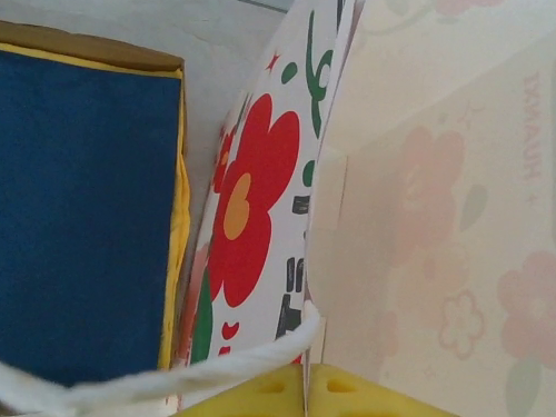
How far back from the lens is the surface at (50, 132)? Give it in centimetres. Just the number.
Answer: 27.1
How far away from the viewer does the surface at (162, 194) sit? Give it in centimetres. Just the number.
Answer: 28.5
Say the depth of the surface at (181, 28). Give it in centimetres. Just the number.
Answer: 35.2
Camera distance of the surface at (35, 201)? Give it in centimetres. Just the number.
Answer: 26.2
